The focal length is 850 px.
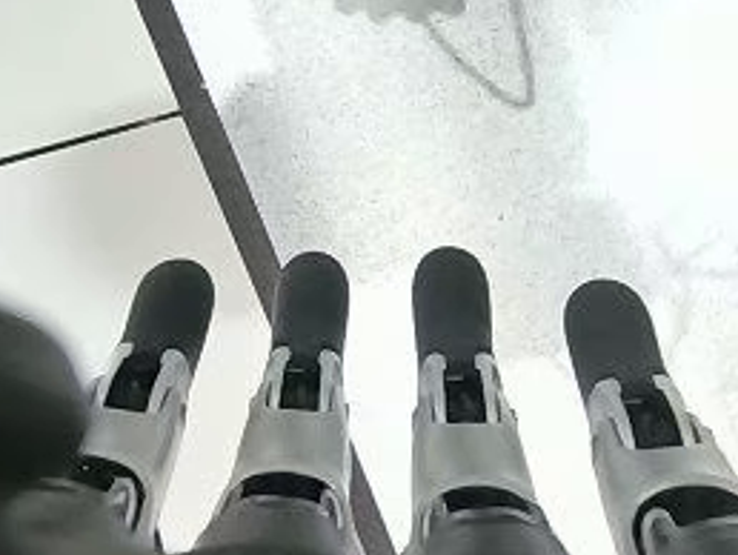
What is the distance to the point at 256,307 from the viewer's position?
53.0 cm

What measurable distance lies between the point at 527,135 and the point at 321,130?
13.9cm

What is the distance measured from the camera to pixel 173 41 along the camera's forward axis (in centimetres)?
56.6

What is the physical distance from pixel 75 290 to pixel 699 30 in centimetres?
40.3

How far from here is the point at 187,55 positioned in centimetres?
58.4

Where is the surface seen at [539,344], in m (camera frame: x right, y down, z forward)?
(0.119, 0.047, 0.606)

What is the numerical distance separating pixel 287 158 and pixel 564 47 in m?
0.20

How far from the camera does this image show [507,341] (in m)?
0.61

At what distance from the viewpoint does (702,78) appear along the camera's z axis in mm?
546

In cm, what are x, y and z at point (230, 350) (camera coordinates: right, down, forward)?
(-8.0, 4.1, 48.4)

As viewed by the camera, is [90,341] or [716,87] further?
[716,87]

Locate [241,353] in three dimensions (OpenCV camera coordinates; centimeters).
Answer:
(-7.5, 4.4, 49.6)

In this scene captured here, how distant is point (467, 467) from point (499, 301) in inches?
19.91

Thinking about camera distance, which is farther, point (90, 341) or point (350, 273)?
point (350, 273)

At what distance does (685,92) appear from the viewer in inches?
21.67

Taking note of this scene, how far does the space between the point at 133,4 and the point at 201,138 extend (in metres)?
0.10

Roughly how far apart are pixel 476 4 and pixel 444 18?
0.070 feet

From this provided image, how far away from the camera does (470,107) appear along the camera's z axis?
0.57 meters

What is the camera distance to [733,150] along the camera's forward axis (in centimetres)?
55.4

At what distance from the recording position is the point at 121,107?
1.493ft
